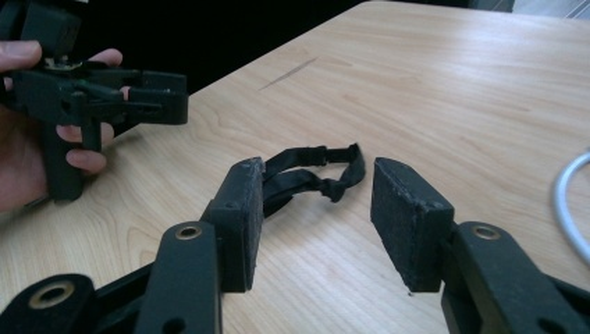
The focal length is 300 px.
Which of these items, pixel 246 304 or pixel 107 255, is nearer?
pixel 246 304

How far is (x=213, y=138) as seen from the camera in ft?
0.96

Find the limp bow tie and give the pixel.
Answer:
[313, 178]

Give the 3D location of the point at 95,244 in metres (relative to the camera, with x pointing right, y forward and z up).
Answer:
(-0.147, 0.223, -0.057)

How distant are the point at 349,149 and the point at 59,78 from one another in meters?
0.20

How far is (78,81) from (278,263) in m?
0.19

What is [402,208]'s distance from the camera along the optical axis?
0.265 ft

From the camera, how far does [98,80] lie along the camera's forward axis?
248 millimetres

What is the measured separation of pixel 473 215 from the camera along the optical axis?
0.18 meters

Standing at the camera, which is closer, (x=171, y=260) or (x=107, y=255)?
(x=171, y=260)

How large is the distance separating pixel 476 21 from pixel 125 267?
1.449ft

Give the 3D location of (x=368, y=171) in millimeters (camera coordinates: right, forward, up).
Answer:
(55, 222, -3)

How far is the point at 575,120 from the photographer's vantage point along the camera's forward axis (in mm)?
219

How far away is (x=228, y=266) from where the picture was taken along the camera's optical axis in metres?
0.08

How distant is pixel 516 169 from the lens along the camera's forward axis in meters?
0.20

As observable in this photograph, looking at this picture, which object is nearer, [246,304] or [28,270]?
[246,304]

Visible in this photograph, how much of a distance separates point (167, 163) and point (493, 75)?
0.31m

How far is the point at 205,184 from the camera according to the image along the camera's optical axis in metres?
0.25
